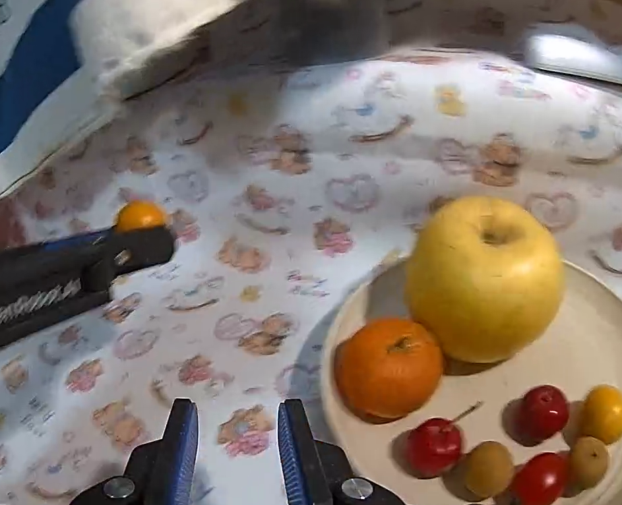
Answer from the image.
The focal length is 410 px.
The large yellow apple seen at (x=485, y=281) is at a depth of 170 millimetres.
The depth at the tangerine seen at (x=390, y=366) is 172 millimetres.
The estimated depth of pixel (x=293, y=302) from the camera is 280 millimetres.
